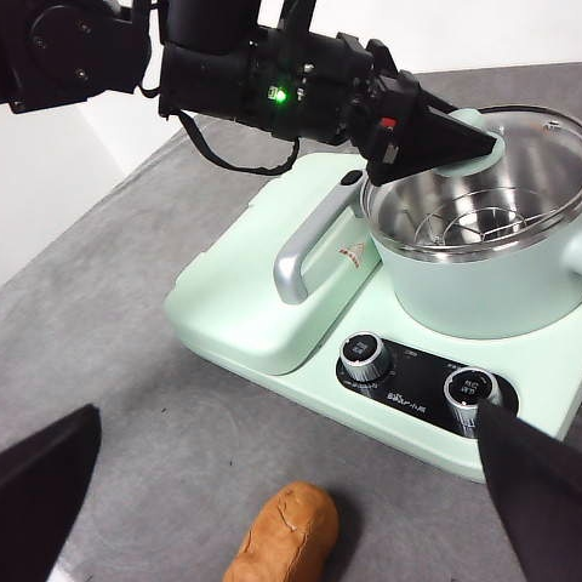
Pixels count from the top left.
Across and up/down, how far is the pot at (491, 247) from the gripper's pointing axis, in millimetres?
123 mm to the right and 25 mm down.

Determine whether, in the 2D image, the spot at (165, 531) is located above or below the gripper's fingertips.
Below.

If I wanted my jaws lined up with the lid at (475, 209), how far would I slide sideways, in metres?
0.138 m to the right.

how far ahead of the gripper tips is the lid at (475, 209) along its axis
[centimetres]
29.2 cm.

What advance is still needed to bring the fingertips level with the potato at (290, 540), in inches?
6.5 in.

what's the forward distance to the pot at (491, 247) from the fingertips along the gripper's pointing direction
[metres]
0.214 m.

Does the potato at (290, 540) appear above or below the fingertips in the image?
Below.

